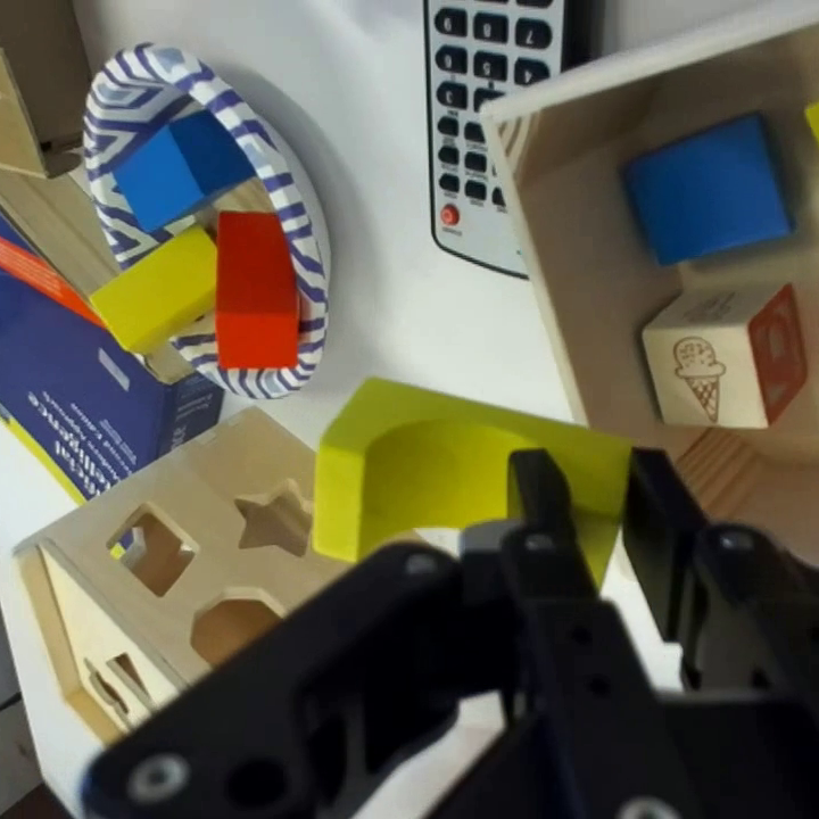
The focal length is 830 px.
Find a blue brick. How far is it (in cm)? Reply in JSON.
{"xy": [180, 171], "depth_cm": 32.9}
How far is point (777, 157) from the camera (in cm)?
20.7
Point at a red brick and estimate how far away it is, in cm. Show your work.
Position in the image: (259, 291)
Opposite edges: (258, 213), (258, 370)
Span in the image = 370 - 213 = 157 px
Real span ≈ 6.5 cm
Distance = focal length * real span / span in the image = 830 * 6.5 / 157 = 34.4 cm
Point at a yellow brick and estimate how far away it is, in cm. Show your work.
Position in the image: (155, 291)
Opposite edges: (142, 258), (187, 325)
Span in the image = sqrt((187 - 142)^2 + (325 - 258)^2) = 81 px
Real span ≈ 3.6 cm
Distance = focal length * real span / span in the image = 830 * 3.6 / 81 = 36.9 cm
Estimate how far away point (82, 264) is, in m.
0.452
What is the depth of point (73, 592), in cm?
37.4
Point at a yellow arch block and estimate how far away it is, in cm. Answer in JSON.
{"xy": [441, 455], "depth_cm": 17.9}
